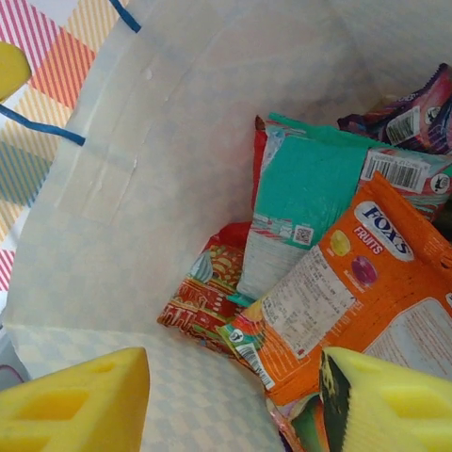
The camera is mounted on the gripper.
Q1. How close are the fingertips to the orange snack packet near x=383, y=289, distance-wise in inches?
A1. 4.9 inches

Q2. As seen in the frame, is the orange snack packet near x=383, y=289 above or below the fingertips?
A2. above

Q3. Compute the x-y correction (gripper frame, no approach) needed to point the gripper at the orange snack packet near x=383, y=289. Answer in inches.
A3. 3.1 inches right and 1.6 inches down

